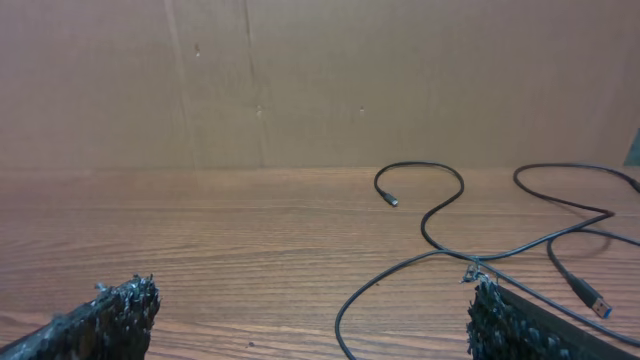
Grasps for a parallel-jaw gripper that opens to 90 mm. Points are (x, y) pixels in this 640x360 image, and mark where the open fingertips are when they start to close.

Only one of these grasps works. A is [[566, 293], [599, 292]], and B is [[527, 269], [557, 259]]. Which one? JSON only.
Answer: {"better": "A", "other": "slips"}

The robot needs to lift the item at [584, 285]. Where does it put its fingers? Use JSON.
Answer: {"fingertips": [[558, 292], [600, 288]]}

